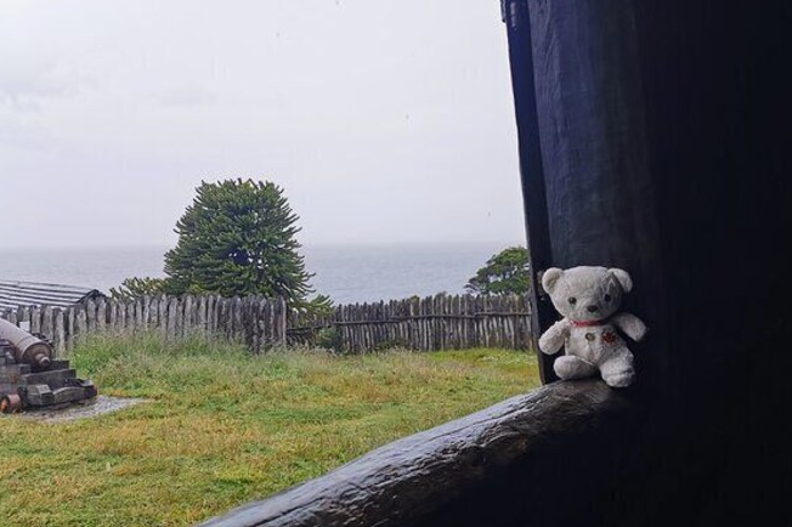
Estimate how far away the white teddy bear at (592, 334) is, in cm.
76.6
